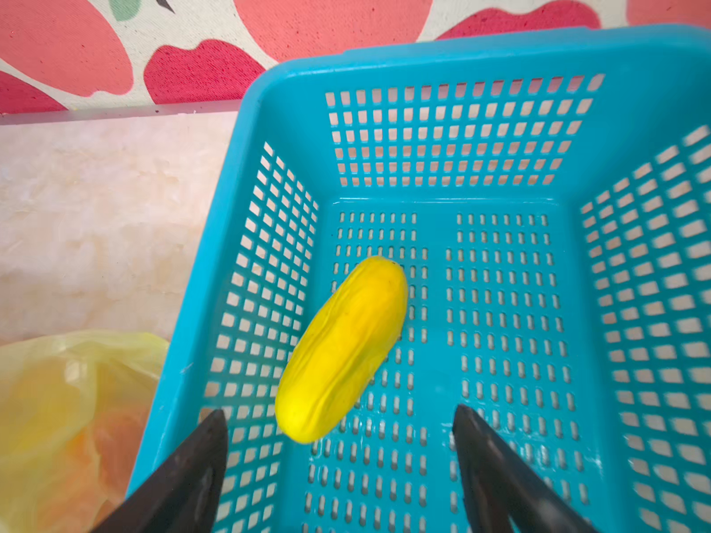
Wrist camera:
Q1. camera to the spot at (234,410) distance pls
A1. Approximately 159 mm.

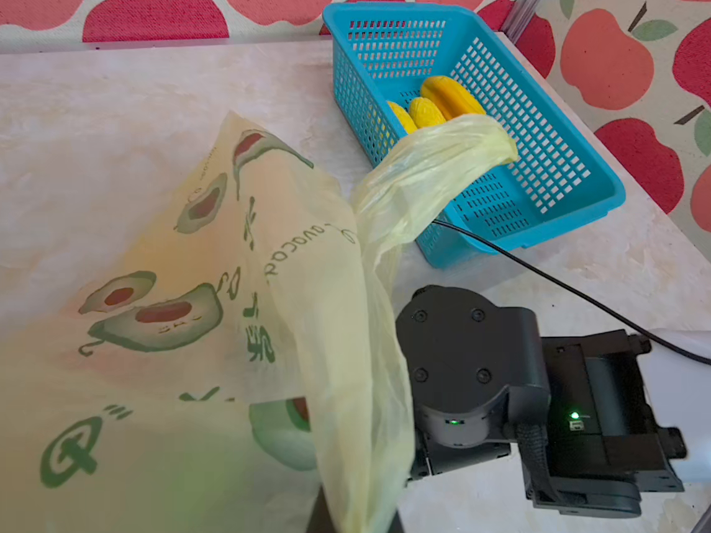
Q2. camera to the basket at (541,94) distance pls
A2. Approximately 526 mm.

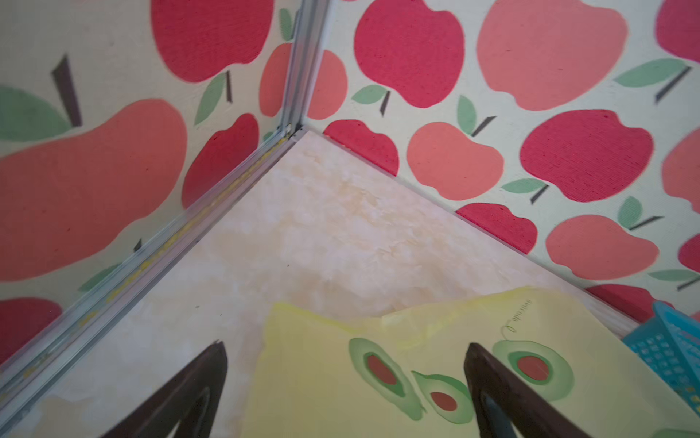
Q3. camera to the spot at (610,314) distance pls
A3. Approximately 495 mm.

